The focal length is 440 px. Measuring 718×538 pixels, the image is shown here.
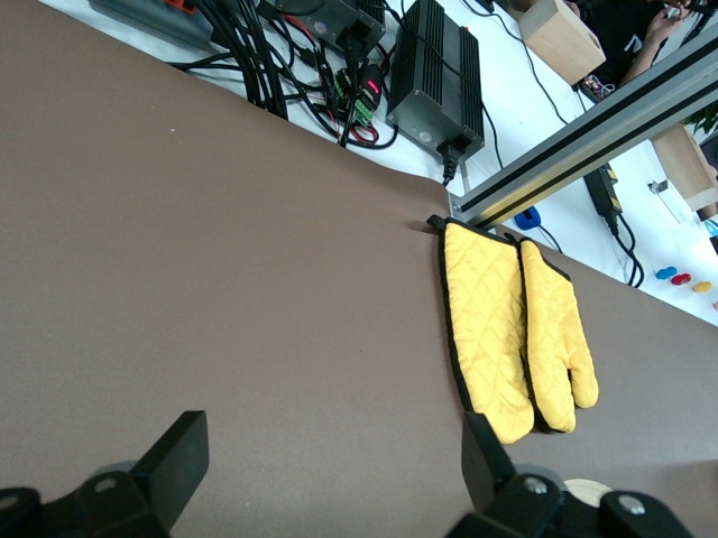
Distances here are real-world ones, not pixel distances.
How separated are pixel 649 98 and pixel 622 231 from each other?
1.966 ft

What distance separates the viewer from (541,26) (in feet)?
3.260

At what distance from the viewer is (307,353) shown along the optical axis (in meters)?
0.325

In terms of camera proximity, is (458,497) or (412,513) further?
(458,497)

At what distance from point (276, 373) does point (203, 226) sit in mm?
118

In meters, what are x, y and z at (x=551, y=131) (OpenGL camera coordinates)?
(0.385, 0.291, -0.882)

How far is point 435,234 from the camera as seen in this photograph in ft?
1.573

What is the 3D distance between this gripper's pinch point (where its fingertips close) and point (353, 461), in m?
0.164

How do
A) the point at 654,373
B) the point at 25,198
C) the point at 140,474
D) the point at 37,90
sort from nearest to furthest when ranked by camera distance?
the point at 140,474 < the point at 25,198 < the point at 37,90 < the point at 654,373

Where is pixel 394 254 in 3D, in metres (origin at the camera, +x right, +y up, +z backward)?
(0.031, 0.019, -0.427)

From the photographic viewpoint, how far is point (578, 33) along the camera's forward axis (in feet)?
3.308

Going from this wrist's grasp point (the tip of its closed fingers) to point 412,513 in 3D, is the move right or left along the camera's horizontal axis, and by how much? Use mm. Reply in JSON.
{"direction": "right", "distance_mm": 47}

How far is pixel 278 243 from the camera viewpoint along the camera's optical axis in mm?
350

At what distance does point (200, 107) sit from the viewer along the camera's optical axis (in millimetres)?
357

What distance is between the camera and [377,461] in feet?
1.060

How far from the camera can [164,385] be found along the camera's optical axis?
0.844 ft

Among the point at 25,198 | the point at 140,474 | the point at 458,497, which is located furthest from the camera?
the point at 458,497

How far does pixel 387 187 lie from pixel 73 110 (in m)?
0.282

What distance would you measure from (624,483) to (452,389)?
0.289m

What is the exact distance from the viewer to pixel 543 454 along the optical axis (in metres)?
0.442

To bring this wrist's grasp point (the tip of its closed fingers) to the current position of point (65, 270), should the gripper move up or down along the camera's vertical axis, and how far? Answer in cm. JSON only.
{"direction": "up", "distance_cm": 6.4}

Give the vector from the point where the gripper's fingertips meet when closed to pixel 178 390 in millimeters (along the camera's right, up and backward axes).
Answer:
(-100, -8, -96)

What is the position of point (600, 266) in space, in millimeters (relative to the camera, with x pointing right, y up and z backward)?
(415, 13, -753)

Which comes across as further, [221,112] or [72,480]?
[221,112]

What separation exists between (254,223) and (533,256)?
1.118 feet

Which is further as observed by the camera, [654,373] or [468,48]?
[654,373]

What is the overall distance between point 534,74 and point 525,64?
31 millimetres
